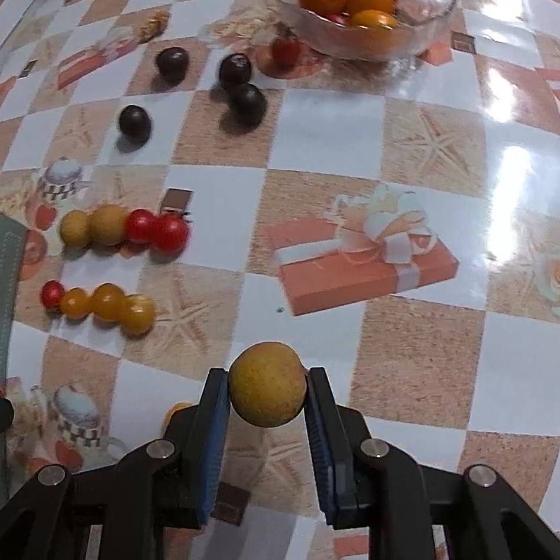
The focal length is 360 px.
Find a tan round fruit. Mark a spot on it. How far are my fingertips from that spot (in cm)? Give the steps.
Where the fingertips would meet: at (268, 389), depth ≈ 12.9 cm
Tan round fruit: at (265, 377), depth ≈ 11.0 cm
Ahead = object depth - fingertip depth = 11.0 - 12.9 = -1.9 cm
Right of the fingertips ≈ -0.1 cm
Down from the fingertips ≈ -0.9 cm
Total distance = √(ahead² + right² + down²) = √((-1.9)² + (-0.1)² + (-0.9)²) = 2.1 cm
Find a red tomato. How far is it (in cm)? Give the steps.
Pixel: (170, 236)
Edges: (165, 252), (177, 215)
Apparent span = √((177 - 165)² + (252 - 215)²) = 39 px
True span ≈ 2.2 cm
Distance from the camera = focal length × true span / apparent span = 360 × 2.2 / 39 = 20.3 cm
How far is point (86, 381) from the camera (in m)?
0.208
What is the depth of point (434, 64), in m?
0.200
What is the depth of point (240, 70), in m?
0.207
